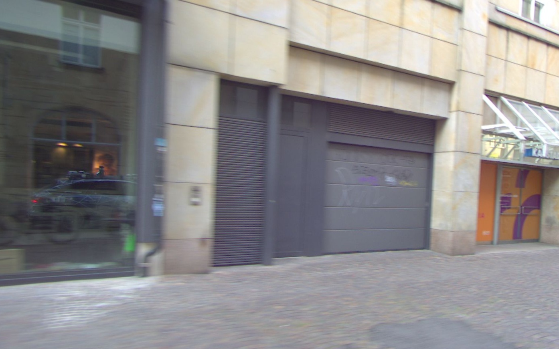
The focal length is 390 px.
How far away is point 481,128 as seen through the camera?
9.70 m

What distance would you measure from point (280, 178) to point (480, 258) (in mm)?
4843

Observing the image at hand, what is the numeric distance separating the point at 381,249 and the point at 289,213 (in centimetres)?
256

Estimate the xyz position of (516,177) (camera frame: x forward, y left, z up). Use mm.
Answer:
(11528, -7238, -81)

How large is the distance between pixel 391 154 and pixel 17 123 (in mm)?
10030

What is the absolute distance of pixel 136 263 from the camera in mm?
5843

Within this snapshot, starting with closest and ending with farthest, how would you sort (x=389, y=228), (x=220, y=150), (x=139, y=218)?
(x=139, y=218) < (x=220, y=150) < (x=389, y=228)

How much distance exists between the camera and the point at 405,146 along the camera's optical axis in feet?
29.8

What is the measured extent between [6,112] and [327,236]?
929 centimetres

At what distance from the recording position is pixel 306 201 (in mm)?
7960

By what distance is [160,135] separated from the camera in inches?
233

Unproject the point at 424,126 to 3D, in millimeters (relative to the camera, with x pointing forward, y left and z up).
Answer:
(9292, -3470, 1114)

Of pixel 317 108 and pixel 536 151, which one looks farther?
pixel 536 151

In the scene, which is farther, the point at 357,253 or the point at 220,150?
the point at 357,253

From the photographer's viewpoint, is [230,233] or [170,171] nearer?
[170,171]

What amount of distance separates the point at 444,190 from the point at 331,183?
2843 mm

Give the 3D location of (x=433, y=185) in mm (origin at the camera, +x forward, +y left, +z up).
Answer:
(9312, -3725, -253)

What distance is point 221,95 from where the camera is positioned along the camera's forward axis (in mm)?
6909

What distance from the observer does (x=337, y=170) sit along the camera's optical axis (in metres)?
8.41

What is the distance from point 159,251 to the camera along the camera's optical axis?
612 centimetres

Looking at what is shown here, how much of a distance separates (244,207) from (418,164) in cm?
470

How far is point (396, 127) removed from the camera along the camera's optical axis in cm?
897

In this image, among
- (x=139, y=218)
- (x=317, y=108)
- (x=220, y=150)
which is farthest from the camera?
(x=317, y=108)
